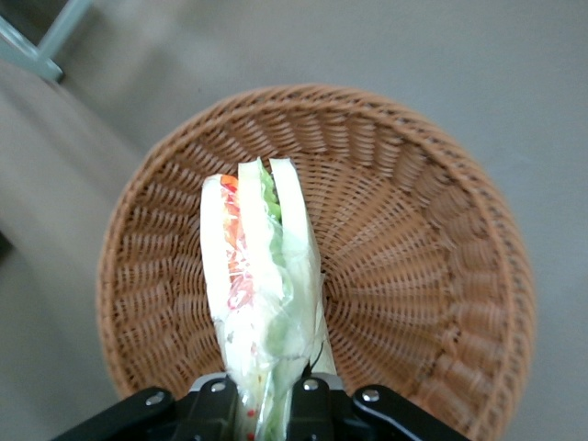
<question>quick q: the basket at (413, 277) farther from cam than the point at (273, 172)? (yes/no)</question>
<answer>yes</answer>
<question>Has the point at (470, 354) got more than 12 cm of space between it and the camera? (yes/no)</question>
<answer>yes</answer>
